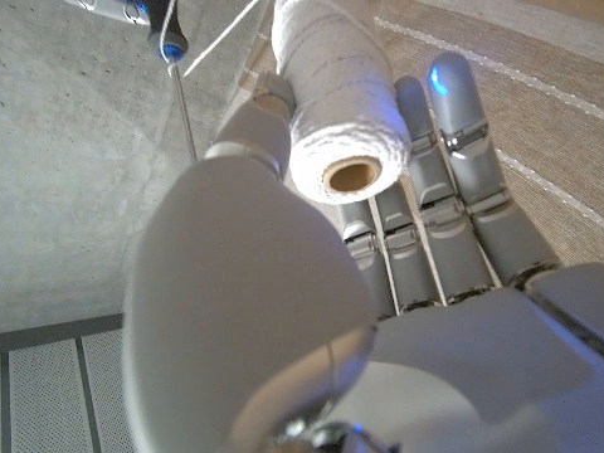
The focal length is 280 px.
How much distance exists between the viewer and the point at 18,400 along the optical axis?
0.953 m

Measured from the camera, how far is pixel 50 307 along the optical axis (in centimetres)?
112.7

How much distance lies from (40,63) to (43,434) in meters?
0.965

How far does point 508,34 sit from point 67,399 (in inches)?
59.06

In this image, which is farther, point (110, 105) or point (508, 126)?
point (110, 105)

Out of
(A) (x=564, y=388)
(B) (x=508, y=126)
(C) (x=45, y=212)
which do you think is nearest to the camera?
(A) (x=564, y=388)

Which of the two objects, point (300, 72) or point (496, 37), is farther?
point (496, 37)

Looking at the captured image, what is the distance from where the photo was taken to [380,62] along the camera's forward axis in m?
0.121

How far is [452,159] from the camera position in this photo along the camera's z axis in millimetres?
104

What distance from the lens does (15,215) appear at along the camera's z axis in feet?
3.033

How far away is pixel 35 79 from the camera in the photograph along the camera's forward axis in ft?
2.602

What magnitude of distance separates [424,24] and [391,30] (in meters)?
0.073

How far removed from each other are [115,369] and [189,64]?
1.044 m

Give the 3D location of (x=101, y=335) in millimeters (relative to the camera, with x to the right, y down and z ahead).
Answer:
(-791, 404, 1200)

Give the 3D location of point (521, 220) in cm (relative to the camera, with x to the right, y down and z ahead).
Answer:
(7.6, -0.2, 8.8)

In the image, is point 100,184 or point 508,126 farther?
point 100,184

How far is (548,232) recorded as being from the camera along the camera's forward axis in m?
0.378

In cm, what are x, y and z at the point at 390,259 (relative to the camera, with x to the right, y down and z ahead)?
(4.2, 1.4, 12.5)

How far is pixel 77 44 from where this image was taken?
2.603 ft

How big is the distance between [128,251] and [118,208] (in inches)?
7.14

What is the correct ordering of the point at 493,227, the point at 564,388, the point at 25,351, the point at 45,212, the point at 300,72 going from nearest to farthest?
the point at 564,388, the point at 493,227, the point at 300,72, the point at 45,212, the point at 25,351

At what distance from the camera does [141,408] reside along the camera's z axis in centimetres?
4.5

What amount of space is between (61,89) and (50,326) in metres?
0.812
